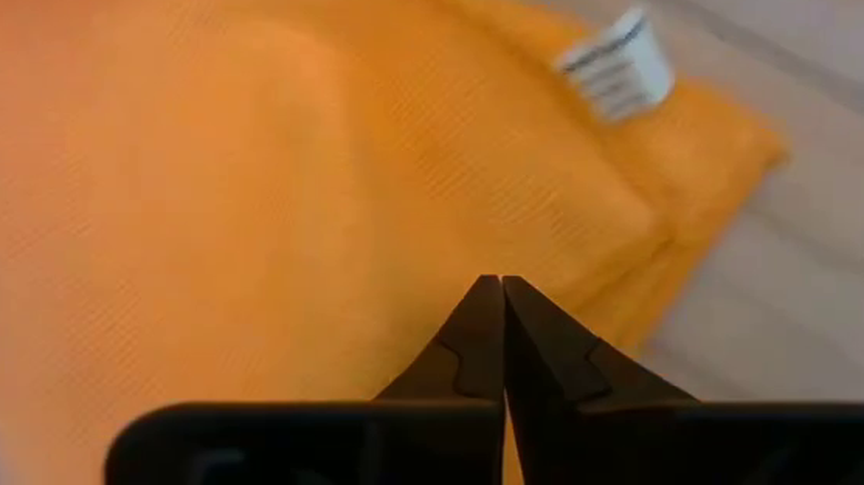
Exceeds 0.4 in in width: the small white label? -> yep
